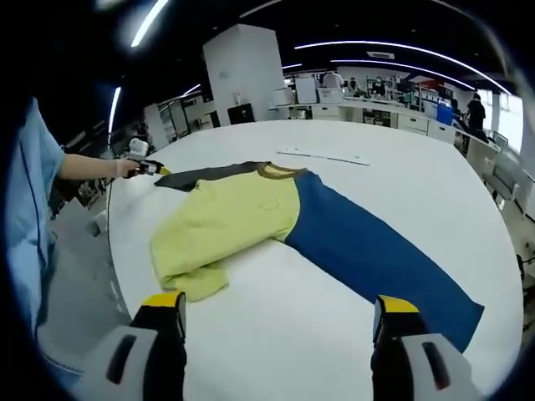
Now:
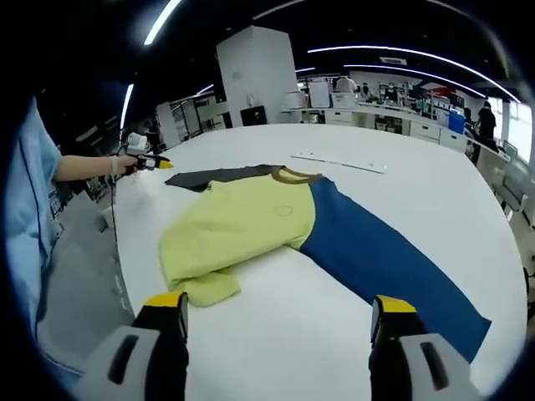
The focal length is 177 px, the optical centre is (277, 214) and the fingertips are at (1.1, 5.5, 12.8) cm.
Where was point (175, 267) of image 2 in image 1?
[165, 264]
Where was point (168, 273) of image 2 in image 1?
[160, 271]
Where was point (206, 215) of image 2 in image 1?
[194, 213]
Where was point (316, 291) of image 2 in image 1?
[303, 282]
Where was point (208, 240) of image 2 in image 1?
[196, 237]
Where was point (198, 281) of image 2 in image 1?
[188, 276]
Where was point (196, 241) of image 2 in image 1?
[185, 239]
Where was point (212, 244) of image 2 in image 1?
[201, 240]
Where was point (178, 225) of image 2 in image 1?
[167, 225]
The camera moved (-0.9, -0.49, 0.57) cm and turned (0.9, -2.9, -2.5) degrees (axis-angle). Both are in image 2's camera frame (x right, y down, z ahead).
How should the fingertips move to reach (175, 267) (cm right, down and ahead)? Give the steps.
Match in image 1: (165, 264)
Lens distortion: too large to triangulate
Depth by eye ≈ 21.2 cm
Right of the camera ≈ -14.5 cm
Down from the camera ≈ 7.4 cm
Offset = (right, down, depth) - fingertips = (-14.5, 7.4, 21.2) - (1.1, 5.5, 12.8) = (-15.6, 1.9, 8.4) cm
Between the fingers? no
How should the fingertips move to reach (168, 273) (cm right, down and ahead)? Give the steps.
Match in image 1: (160, 271)
Lens distortion: too large to triangulate
Depth by eye ≈ 20.3 cm
Right of the camera ≈ -15.3 cm
Down from the camera ≈ 8.3 cm
Offset = (right, down, depth) - fingertips = (-15.3, 8.3, 20.3) - (1.1, 5.5, 12.8) = (-16.4, 2.8, 7.5) cm
Between the fingers? no
